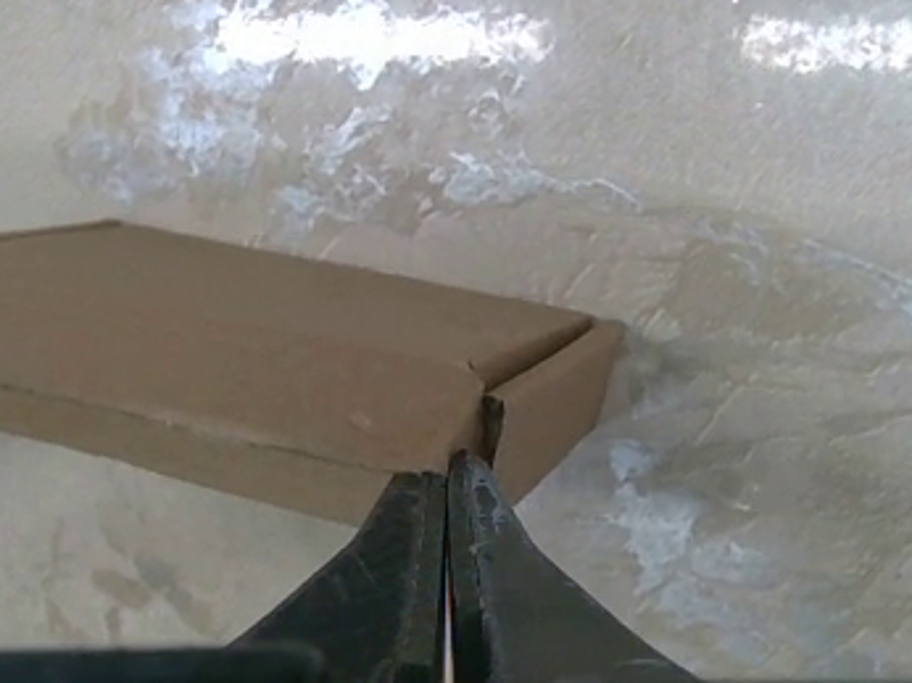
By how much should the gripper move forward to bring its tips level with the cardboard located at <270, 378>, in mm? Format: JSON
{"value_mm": 21}
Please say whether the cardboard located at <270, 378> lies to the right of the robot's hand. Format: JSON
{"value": false}
